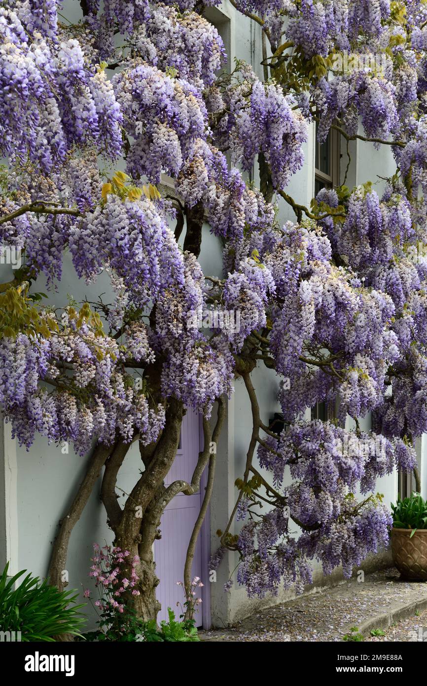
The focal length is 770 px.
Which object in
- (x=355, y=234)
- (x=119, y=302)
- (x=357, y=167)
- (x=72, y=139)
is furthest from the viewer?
(x=357, y=167)

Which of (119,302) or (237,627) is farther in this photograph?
(237,627)

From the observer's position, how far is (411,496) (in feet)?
33.9

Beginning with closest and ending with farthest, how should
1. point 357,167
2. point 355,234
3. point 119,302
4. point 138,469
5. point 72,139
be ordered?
point 72,139 → point 119,302 → point 138,469 → point 355,234 → point 357,167

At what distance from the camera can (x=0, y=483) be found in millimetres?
4711

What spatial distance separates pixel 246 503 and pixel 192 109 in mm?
3713

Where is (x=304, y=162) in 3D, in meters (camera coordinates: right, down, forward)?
(0.99, -1.96, 8.31)

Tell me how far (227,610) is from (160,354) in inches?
114

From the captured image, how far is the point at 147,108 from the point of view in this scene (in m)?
4.47

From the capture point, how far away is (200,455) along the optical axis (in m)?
6.28

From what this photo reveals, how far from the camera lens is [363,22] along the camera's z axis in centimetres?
682

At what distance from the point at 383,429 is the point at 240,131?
14.6 feet

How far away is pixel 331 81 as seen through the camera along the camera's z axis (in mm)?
6988

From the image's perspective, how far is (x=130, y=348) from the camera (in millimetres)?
4871

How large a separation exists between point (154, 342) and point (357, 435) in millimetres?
2681

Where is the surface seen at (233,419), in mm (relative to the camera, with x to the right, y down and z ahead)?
(192, 718, 7172)

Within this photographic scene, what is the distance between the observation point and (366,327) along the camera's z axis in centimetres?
608

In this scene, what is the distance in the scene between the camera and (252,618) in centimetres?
710

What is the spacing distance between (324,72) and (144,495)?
390 cm

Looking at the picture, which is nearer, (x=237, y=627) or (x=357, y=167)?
(x=237, y=627)

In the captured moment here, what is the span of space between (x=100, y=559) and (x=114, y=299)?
6.06 feet

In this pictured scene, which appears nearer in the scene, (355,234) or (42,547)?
(42,547)
